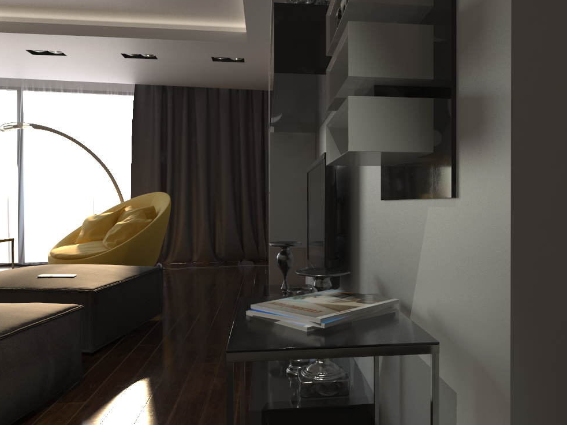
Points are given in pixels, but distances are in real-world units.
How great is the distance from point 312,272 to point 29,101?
22.4ft

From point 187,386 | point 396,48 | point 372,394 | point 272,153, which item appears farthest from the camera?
point 272,153

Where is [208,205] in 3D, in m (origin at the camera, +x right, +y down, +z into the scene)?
(-1.07, -0.10, 7.51)

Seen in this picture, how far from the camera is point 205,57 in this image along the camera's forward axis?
19.0 ft

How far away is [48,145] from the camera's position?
24.6 feet

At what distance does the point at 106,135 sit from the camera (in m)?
7.55

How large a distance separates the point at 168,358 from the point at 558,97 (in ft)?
8.39

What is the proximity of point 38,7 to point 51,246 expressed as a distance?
12.0 ft

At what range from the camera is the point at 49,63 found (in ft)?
20.3

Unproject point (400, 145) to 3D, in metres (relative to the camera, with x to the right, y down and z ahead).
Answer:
(0.29, -0.16, 1.22)

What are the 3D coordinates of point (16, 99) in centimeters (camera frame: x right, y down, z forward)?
(-368, -158, 745)

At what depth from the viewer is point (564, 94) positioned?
833 millimetres

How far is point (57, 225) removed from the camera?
754 cm

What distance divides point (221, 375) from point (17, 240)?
592 centimetres

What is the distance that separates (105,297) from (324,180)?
1541 mm

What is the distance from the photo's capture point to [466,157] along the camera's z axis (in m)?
1.05

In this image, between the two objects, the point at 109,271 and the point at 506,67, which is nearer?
the point at 506,67

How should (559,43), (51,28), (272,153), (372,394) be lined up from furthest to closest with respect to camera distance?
(51,28)
(272,153)
(372,394)
(559,43)

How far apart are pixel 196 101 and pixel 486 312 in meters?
6.85

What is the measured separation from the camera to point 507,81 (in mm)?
859

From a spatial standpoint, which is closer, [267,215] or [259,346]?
[259,346]

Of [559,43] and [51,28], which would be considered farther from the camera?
[51,28]

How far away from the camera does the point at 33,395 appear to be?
6.94ft
